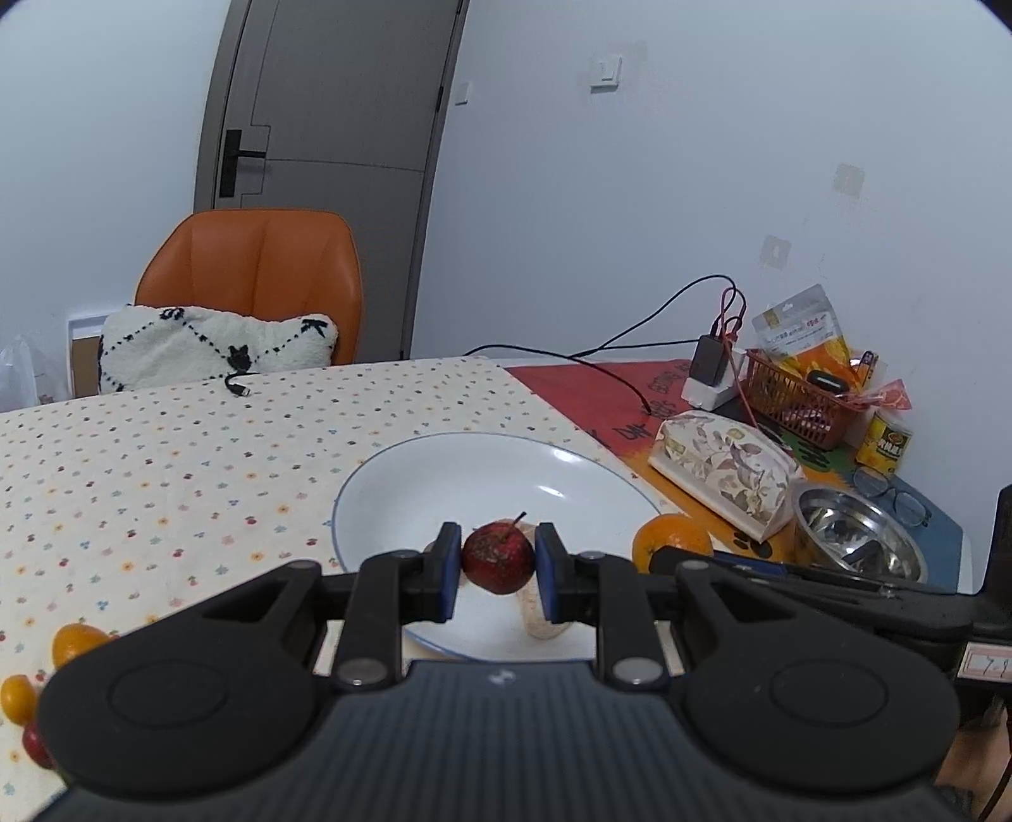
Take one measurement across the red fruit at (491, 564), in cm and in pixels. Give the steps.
Physical span: about 2.1 cm
Edges: (474, 582), (523, 533)
Apparent span = sqrt((523 - 474)^2 + (582 - 533)^2) = 69 px
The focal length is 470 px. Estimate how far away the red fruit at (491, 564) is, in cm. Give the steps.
Depth = focal length * physical span / apparent span = 470 * 2.1 / 69 = 14.3 cm
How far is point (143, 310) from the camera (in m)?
0.642
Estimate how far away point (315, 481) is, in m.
0.323
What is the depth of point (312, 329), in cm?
75.1
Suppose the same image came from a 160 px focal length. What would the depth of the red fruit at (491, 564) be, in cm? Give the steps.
Depth = focal length * physical span / apparent span = 160 * 2.1 / 69 = 4.9 cm
